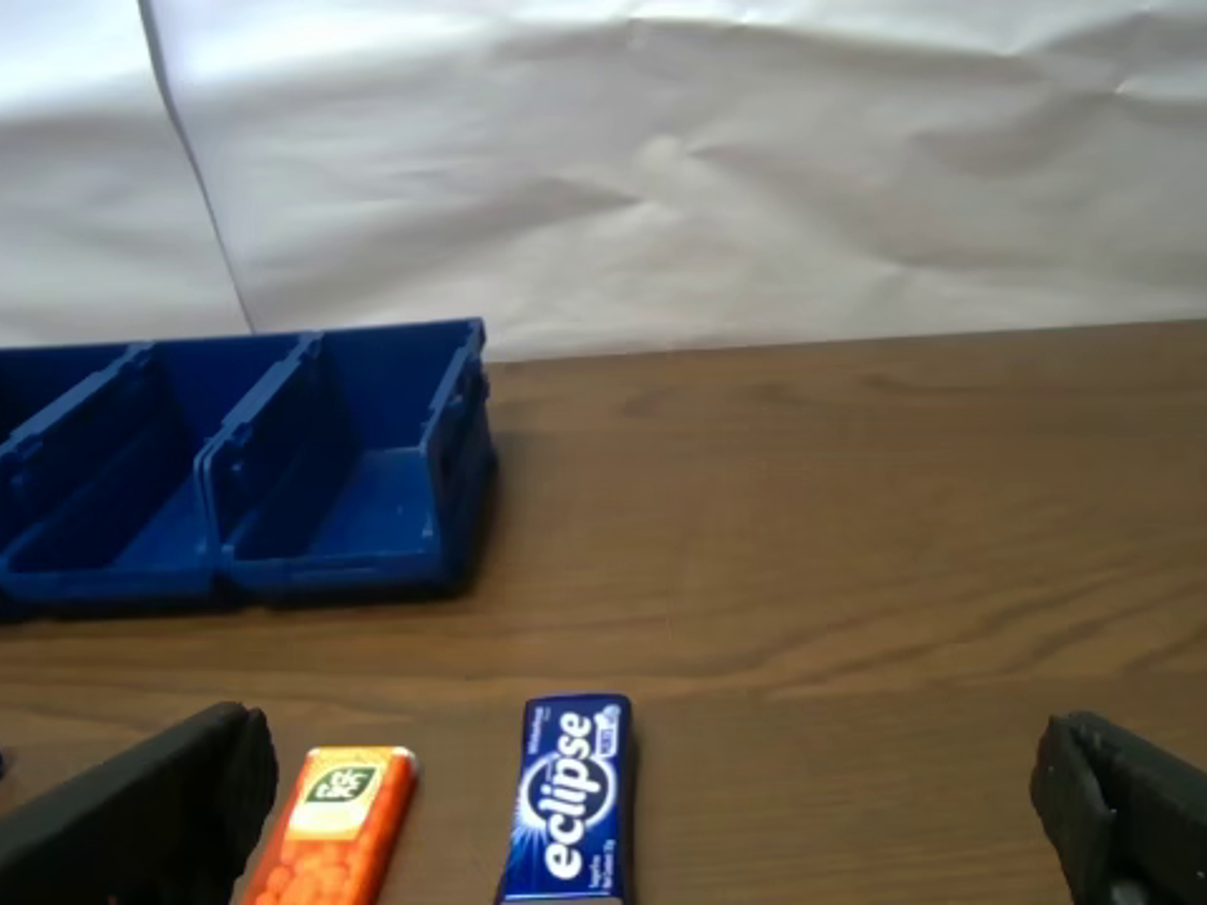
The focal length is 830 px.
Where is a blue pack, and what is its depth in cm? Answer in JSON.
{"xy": [569, 863], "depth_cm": 24.1}
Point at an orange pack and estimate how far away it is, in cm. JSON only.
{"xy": [323, 866], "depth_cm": 25.1}
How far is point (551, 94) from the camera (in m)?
0.504
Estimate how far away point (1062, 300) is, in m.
0.598
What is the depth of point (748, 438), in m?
0.497
